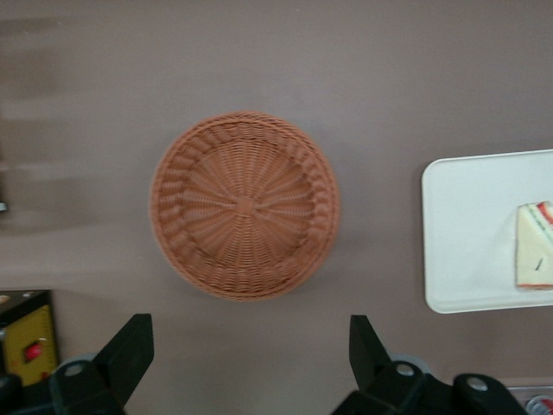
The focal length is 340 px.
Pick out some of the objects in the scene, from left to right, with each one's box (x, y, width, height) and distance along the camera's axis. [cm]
- yellow black box: [0, 290, 59, 96], 53.7 cm
- brown wicker basket: [150, 112, 190, 189], 55.7 cm
- white rectangular tray: [423, 150, 130, 163], 56.1 cm

